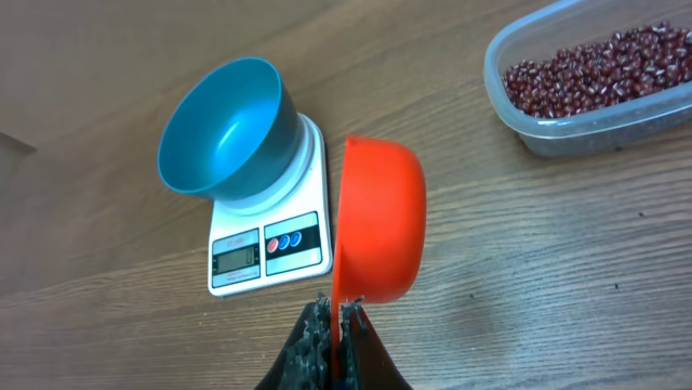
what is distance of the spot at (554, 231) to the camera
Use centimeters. 27.7cm
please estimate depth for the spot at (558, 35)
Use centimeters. 29.6cm
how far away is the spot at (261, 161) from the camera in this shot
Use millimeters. 336mm
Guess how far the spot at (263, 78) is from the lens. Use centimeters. 40.0cm
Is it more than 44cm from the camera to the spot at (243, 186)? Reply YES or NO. NO
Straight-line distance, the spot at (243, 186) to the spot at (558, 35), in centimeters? 31.5cm
